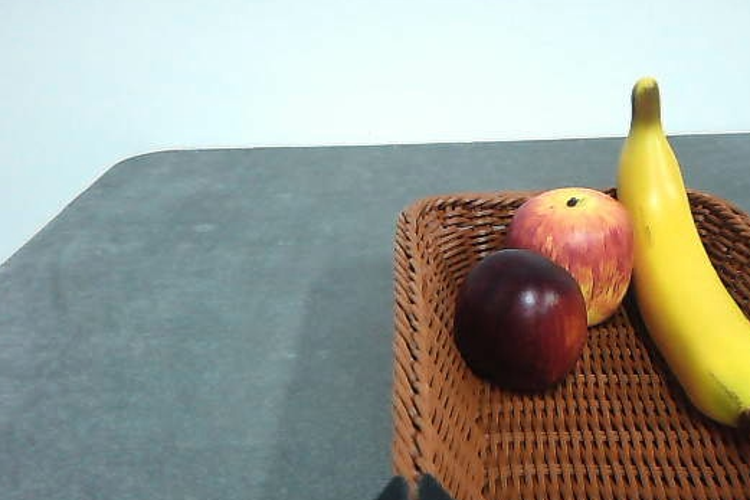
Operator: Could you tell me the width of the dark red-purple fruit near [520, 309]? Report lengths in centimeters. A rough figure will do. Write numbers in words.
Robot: six centimetres
